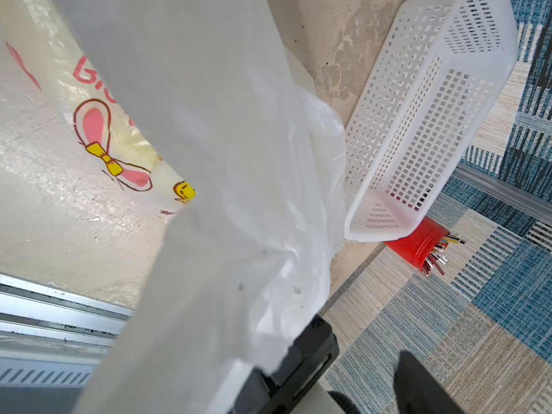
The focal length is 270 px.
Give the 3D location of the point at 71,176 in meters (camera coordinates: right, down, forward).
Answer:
(-0.187, -0.026, 0.277)

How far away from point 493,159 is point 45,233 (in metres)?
0.93

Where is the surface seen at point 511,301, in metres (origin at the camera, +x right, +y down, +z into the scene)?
(0.577, 0.216, 0.596)

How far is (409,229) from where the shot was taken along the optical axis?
0.53m

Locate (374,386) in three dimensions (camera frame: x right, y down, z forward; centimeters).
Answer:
(25.3, 43.0, 66.3)

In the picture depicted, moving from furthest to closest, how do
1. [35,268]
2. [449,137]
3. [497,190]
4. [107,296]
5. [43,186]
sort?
1. [497,190]
2. [449,137]
3. [107,296]
4. [35,268]
5. [43,186]

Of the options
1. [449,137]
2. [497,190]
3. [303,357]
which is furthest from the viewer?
[497,190]

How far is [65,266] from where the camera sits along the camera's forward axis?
0.32 meters

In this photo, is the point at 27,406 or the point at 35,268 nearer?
the point at 35,268

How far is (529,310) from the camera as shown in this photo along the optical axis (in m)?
0.57

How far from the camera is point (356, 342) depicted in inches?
28.98

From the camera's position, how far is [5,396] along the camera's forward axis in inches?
13.68

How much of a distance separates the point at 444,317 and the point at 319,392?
0.66 meters

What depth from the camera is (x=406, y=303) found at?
0.72m

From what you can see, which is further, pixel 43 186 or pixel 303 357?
pixel 43 186

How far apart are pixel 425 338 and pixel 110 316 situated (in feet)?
2.25

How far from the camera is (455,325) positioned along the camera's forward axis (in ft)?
2.08

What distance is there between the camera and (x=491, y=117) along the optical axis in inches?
23.98

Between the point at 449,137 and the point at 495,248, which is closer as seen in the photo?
the point at 449,137

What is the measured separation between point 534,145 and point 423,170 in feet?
1.01

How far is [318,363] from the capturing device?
160mm

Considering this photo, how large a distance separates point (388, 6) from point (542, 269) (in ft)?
2.23

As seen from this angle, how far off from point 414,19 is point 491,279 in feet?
2.07
